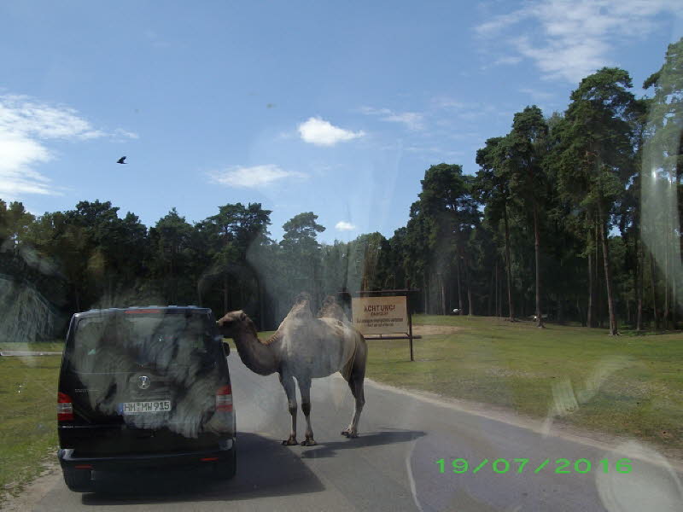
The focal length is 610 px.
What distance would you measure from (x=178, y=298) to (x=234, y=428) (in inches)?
2805

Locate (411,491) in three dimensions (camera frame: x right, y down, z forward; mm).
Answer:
(758, 2532, 6605)

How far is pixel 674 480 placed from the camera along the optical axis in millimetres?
7027

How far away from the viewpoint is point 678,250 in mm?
47781

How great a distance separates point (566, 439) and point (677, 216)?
3999 centimetres

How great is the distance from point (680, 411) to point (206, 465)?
9.35 meters

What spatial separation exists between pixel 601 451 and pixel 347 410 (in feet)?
18.3

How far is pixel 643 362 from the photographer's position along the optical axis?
22766mm

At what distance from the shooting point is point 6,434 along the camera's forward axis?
1134 centimetres

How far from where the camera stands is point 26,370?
25.4 metres

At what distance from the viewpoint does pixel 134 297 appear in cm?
7331

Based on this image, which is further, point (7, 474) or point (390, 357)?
point (390, 357)

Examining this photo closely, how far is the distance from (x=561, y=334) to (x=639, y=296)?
1361cm

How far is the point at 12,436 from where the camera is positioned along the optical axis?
36.7ft

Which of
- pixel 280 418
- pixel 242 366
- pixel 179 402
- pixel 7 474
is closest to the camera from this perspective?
pixel 179 402

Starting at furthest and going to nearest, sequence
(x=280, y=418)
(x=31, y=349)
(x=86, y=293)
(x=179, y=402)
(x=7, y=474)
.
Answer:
(x=86, y=293)
(x=31, y=349)
(x=280, y=418)
(x=7, y=474)
(x=179, y=402)

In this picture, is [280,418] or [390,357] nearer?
[280,418]

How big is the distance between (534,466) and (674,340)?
34605 millimetres

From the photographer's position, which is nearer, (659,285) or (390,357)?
(390,357)

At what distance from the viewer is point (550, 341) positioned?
38125 millimetres

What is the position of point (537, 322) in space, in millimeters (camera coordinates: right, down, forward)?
(17434, 5887, 54594)

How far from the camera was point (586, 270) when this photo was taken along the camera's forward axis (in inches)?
2785

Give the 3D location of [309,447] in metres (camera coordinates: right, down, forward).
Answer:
(-0.47, 2.84, 9.10)
